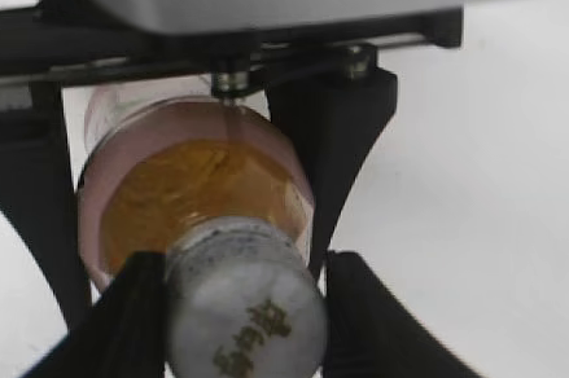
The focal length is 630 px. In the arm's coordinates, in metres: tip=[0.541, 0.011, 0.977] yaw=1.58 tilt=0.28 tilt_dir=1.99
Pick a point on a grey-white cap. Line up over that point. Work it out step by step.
Grey-white cap: at (244, 330)
Going straight down, the gripper lands at: (247, 304)
Gap right in the picture ≈ -0.006 m
Gap up in the picture ≈ 0.006 m, ignoring height (the point only appears below the landing spot because of the viewpoint)
Picture right, in the arm's axes = (cos(yaw), sin(yaw)) = (cos(1.58), sin(1.58)) = (-0.009, 1.000)
Picture up, in the arm's axes = (-sin(yaw), cos(yaw)) = (-1.000, -0.009)
Move = gap right * picture right + gap up * picture up = -0.006 * (-0.009, 1.000) + 0.006 * (-1.000, -0.009) = (-0.006, -0.006) m
New position = tip + move = (0.541, 0.011) + (-0.006, -0.006) = (0.535, 0.005) m
Distance to move = sqrt((-0.006)^2 + (-0.006)^2) = 0.008 m
Lined up before the move (within 0.02 m)? 0.008 < 0.02, so yes
